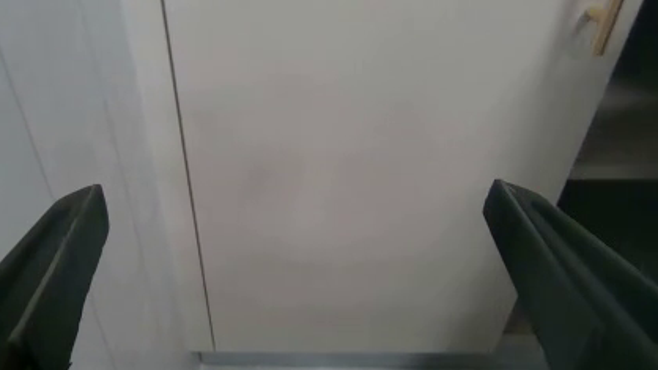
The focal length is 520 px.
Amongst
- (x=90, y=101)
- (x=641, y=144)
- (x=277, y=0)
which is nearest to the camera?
(x=90, y=101)

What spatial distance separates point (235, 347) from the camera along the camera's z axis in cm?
79.2

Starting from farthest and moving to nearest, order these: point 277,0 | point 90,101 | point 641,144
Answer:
1. point 641,144
2. point 277,0
3. point 90,101

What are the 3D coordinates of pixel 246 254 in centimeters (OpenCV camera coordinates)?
(-11.2, 9.3, 68.1)

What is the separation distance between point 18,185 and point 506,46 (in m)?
0.476

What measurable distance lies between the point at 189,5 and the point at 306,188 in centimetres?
24.6

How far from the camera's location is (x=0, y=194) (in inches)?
9.50

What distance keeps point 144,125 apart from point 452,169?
36.1 centimetres

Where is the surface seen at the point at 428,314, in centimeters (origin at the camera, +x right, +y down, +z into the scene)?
(14.7, 19.4, 78.5)

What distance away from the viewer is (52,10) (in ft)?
1.036

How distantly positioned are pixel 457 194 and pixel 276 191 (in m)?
0.222

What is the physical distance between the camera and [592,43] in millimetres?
557

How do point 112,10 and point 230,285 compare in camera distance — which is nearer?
point 112,10

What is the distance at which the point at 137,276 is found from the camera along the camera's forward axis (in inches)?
18.99

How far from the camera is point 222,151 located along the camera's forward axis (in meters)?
0.590

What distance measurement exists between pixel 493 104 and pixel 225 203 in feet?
1.070

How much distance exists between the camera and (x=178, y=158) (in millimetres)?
588

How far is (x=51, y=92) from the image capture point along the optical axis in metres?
0.306

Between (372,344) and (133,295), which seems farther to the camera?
(372,344)

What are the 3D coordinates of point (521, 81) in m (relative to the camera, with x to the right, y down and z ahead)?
(0.200, -0.109, 0.583)

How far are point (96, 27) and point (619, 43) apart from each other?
519 mm

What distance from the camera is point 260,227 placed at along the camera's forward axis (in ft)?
2.159

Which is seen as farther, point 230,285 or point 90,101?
point 230,285
